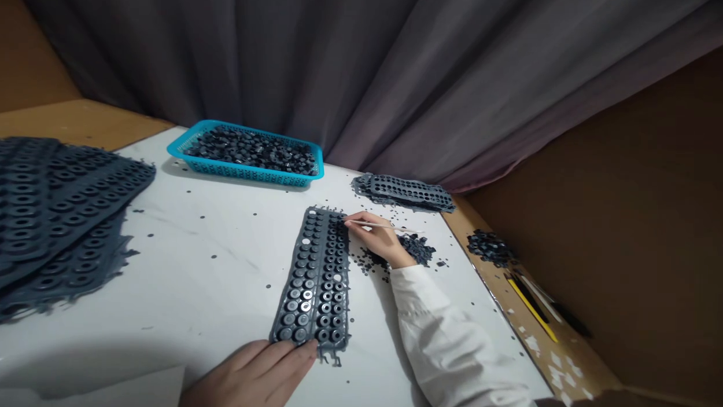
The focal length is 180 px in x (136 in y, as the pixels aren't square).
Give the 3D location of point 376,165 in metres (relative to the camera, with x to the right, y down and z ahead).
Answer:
(0.043, -0.162, 0.578)

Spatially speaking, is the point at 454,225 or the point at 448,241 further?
the point at 454,225

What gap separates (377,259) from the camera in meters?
0.358

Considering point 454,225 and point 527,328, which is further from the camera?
point 454,225

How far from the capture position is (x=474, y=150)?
0.568 meters

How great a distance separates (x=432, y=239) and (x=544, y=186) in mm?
507

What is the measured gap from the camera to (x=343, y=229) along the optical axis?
36.6cm

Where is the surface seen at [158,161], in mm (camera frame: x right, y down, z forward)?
(-385, -106, 295)

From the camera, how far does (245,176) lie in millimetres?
350

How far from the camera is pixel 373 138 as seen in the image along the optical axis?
47.6 centimetres

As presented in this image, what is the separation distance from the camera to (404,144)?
20.55 inches

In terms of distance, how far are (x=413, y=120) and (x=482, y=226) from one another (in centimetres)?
48.1

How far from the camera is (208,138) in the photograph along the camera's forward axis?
0.339m

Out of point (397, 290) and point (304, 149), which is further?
point (304, 149)

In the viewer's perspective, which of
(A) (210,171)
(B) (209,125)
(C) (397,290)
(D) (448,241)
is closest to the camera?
(C) (397,290)

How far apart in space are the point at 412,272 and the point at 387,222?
0.104 m

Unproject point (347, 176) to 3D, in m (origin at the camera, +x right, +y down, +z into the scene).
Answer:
(-0.045, -0.108, 0.539)

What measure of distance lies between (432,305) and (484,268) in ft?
0.959

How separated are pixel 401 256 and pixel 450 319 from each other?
110 millimetres

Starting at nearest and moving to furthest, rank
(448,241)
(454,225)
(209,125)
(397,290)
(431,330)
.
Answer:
1. (431,330)
2. (397,290)
3. (209,125)
4. (448,241)
5. (454,225)

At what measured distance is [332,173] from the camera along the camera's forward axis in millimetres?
524

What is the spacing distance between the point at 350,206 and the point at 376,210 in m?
0.071

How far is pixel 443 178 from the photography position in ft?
2.170
